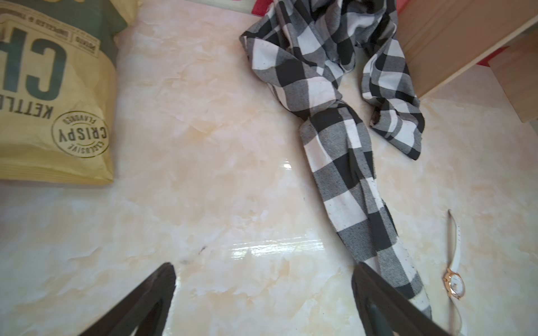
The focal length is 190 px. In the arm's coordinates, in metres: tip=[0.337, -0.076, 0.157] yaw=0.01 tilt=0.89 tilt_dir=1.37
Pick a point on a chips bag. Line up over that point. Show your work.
Chips bag: pixel (58, 49)
Spot straight below the gripper: (237, 258)
Error right in the picture ≈ -0.191 m
Error up in the picture ≈ 0.180 m
Picture right, in the arm's axes = (cos(yaw), sin(yaw)) = (cos(0.01), sin(0.01)) = (1.000, 0.010)
Picture up, in the arm's axes = (-sin(yaw), cos(yaw)) = (-0.010, 1.000)
Move = error right × picture right + error up × picture up = -0.191 × (1.000, 0.010) + 0.180 × (-0.010, 1.000) = (-0.193, 0.178) m
New position = tip + move = (0.337, -0.076) + (-0.193, 0.178) = (0.144, 0.102) m
Length of the move = √((-0.193)² + 0.178²) = 0.263 m
Lined up to begin with (within 0.02 m)? 0.263 ≥ 0.02, so no
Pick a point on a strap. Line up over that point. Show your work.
Strap: pixel (454, 265)
Spot straight below the gripper: (237, 258)
Error right in the picture ≈ 0.342 m
Error up in the picture ≈ -0.015 m
Picture right, in the arm's axes = (cos(yaw), sin(yaw)) = (cos(0.01), sin(0.01)) = (1.000, 0.010)
Picture up, in the arm's axes = (-sin(yaw), cos(yaw)) = (-0.010, 1.000)
Move = error right × picture right + error up × picture up = 0.342 × (1.000, 0.010) + (-0.015) × (-0.010, 1.000) = (0.342, -0.012) m
New position = tip + move = (0.337, -0.076) + (0.342, -0.012) = (0.679, -0.088) m
Length of the move = √(0.342² + (-0.012)²) = 0.342 m
Lined up to begin with (within 0.02 m)? 0.342 ≥ 0.02, so no
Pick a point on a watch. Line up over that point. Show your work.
Watch: pixel (454, 285)
Spot straight below the gripper: (237, 258)
Error right in the picture ≈ 0.331 m
Error up in the picture ≈ -0.040 m
Picture right, in the arm's axes = (cos(yaw), sin(yaw)) = (cos(0.01), sin(0.01)) = (1.000, 0.010)
Picture up, in the arm's axes = (-sin(yaw), cos(yaw)) = (-0.010, 1.000)
Move = error right × picture right + error up × picture up = 0.331 × (1.000, 0.010) + (-0.040) × (-0.010, 1.000) = (0.331, -0.037) m
New position = tip + move = (0.337, -0.076) + (0.331, -0.037) = (0.668, -0.113) m
Length of the move = √(0.331² + (-0.037)²) = 0.333 m
Lined up to begin with (within 0.02 m)? 0.333 ≥ 0.02, so no
